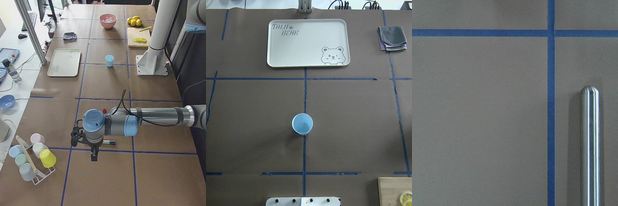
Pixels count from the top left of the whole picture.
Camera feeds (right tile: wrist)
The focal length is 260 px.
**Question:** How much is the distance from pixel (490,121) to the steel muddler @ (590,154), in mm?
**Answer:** Around 139 mm.

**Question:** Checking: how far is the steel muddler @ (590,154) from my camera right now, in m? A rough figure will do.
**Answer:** Around 0.35 m.

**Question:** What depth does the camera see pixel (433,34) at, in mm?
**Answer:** Around 348 mm.

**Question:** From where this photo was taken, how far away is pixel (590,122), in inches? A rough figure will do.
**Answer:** Around 14 in.

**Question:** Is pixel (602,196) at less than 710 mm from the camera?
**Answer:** Yes.

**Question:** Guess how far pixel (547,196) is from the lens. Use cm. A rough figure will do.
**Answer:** Around 36 cm.

